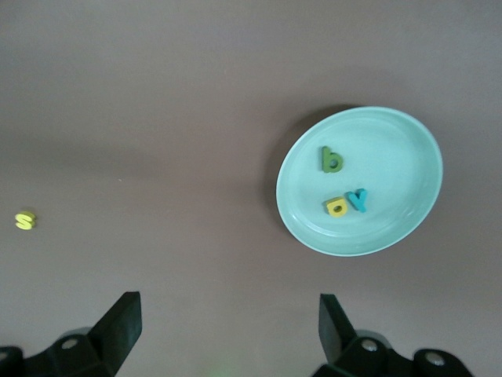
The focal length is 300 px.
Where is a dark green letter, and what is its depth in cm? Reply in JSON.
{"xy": [331, 160], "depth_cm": 37.0}
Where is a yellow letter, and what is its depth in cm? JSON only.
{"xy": [338, 208], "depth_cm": 40.2}
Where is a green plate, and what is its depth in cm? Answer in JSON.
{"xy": [409, 137], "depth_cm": 35.1}
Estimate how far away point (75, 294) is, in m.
0.473
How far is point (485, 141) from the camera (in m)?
0.367
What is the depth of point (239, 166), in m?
0.380
